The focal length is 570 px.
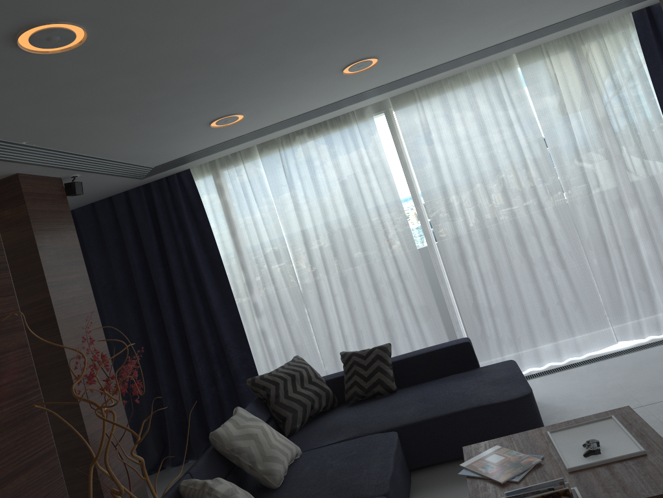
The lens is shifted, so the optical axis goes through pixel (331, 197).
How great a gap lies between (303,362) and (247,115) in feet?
6.32

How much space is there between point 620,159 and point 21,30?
4.37 metres

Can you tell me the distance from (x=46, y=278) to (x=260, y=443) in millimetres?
1767

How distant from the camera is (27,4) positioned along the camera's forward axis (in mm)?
1951

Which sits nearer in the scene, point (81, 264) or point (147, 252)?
point (81, 264)

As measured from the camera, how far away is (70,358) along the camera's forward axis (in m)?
3.70

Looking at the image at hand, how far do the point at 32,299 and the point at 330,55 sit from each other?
2.48m

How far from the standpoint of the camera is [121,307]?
5388 mm

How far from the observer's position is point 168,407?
5209 millimetres

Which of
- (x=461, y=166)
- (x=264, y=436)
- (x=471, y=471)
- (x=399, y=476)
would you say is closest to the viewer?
(x=471, y=471)

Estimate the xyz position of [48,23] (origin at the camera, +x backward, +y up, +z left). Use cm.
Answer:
(-210, 64, 104)

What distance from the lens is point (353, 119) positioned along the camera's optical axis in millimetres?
5140

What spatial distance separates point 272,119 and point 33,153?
5.59ft

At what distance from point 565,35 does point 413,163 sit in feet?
5.36

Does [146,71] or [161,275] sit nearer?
[146,71]

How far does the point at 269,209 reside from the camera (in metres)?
5.23

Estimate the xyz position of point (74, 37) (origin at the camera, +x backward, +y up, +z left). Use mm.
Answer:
(-2253, 632, 1011)

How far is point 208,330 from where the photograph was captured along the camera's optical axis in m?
5.22

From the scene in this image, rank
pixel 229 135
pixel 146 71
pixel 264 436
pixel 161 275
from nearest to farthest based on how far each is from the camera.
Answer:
pixel 146 71 < pixel 264 436 < pixel 229 135 < pixel 161 275

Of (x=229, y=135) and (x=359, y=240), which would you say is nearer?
(x=229, y=135)

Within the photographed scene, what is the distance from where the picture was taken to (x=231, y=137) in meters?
4.63

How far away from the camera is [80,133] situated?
3.41 meters

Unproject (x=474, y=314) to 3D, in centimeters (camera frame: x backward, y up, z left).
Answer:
(-484, -98, -121)
